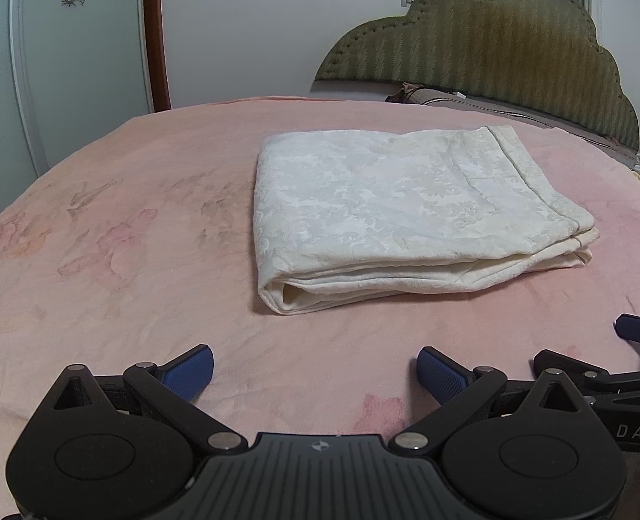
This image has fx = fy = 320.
Question: Not the pixel distance, the real one: how far is the brown post near <155, 47> from the pink bed cover near <123, 252>? Don't use digits.
Answer: One hundred forty-four centimetres.

Question: Camera distance of the brown post near <155, 47>? Don't use digits.
Answer: One hundred nine centimetres.

Question: What is the true 3D distance from the point at <185, 335> to the green padded headboard near <485, 52>? Don't use digits.
Answer: One hundred fifty-eight centimetres.

Question: whether the green padded headboard near <485, 52> is farther from the viewer than the pink bed cover near <123, 252>
Answer: Yes.

Question: For this image, determine the depth of the point at <265, 54>. Don't use digits.
Answer: One hundred nineteen centimetres.

